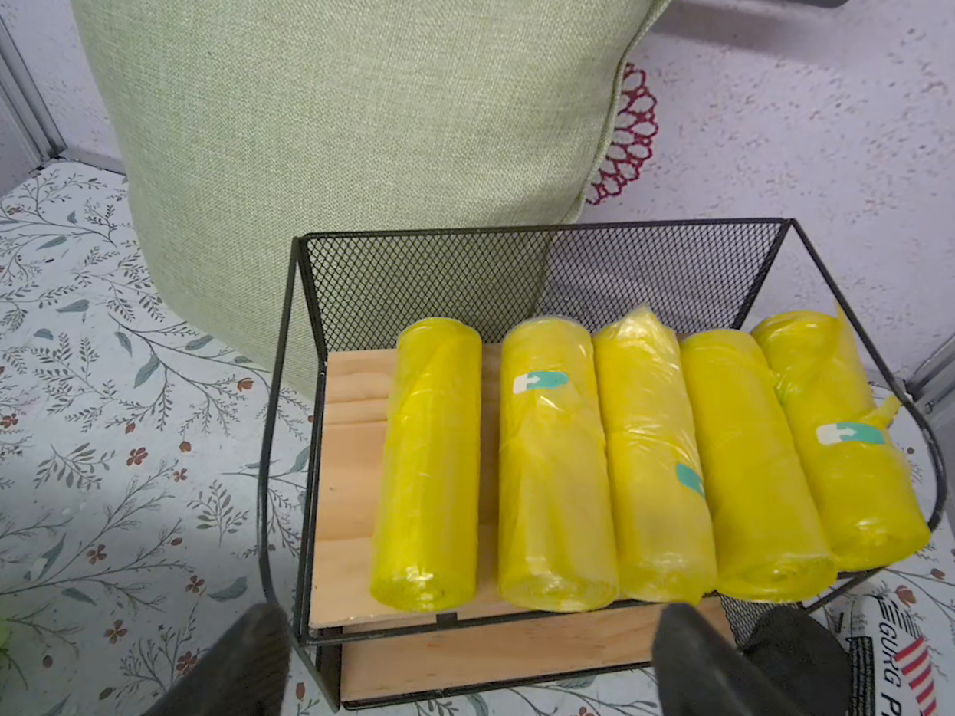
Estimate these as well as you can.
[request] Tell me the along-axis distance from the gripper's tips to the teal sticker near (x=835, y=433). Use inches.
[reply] Approx. 5.9 inches.
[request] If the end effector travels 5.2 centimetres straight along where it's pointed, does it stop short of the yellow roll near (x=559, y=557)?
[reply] Yes
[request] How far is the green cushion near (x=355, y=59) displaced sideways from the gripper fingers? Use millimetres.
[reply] Roughly 69 millimetres left.
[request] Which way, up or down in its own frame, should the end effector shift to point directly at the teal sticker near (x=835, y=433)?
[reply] It's down in the gripper's frame.
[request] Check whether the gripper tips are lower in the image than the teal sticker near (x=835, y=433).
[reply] Yes.
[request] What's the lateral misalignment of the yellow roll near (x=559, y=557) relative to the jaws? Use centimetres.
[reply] From here, 3.6 centimetres right.
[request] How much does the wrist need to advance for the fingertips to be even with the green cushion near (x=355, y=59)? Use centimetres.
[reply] About 27.4 centimetres along the axis.
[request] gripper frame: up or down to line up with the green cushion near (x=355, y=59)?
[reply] It's up.
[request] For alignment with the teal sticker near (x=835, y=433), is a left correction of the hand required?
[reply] No
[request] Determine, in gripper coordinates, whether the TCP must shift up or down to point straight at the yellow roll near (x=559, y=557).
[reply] Move down.
